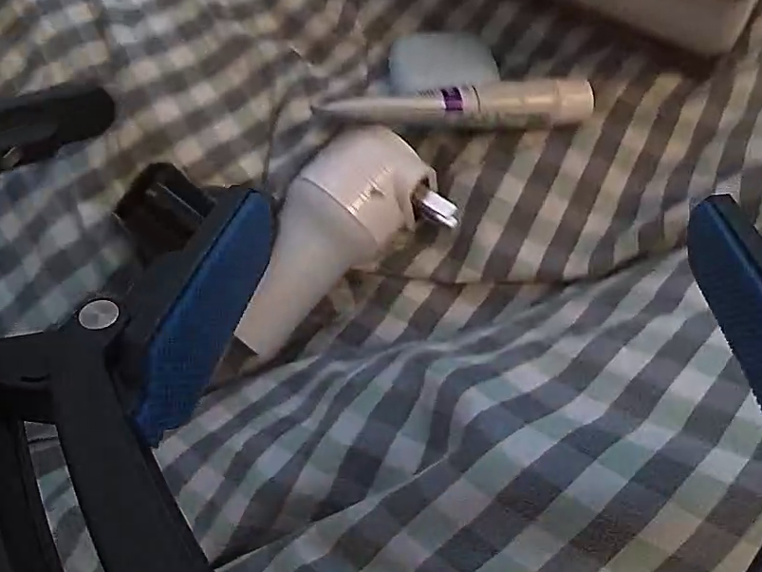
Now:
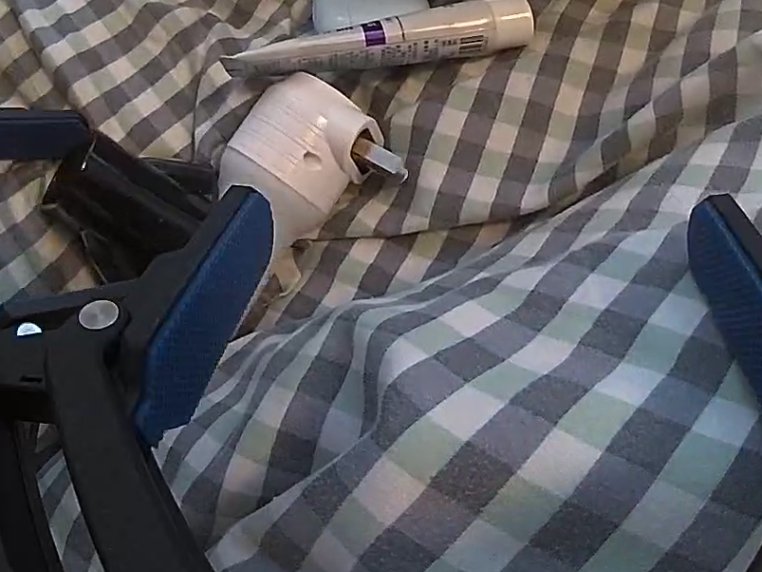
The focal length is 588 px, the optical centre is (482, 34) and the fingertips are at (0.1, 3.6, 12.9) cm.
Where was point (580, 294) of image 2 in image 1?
[614, 363]
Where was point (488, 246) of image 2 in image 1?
[529, 302]
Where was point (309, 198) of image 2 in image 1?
[371, 233]
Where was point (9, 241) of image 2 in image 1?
[81, 249]
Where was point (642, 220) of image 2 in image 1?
[669, 305]
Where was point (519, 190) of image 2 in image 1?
[563, 257]
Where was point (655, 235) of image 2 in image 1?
[678, 318]
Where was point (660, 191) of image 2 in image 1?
[686, 280]
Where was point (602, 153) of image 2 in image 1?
[638, 236]
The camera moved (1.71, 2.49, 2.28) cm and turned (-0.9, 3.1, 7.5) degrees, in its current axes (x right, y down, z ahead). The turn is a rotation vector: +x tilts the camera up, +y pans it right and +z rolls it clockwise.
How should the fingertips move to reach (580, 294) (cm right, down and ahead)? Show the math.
In image 1: (614, 363)
Lens distortion: too large to triangulate
Depth ≈ 11.4 cm
Right of the camera ≈ 2.1 cm
Down from the camera ≈ 5.5 cm
Offset = (right, down, depth) - fingertips = (2.1, 5.5, 11.4) - (0.1, 3.6, 12.9) = (2.0, 1.9, -1.5) cm
Between the fingers? maybe
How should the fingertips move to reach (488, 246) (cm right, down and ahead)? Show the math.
In image 1: (529, 302)
Lens distortion: too large to triangulate
Depth ≈ 18.2 cm
Right of the camera ≈ 0.2 cm
Down from the camera ≈ 6.9 cm
Offset = (right, down, depth) - fingertips = (0.2, 6.9, 18.2) - (0.1, 3.6, 12.9) = (0.1, 3.3, 5.3) cm
Between the fingers? no
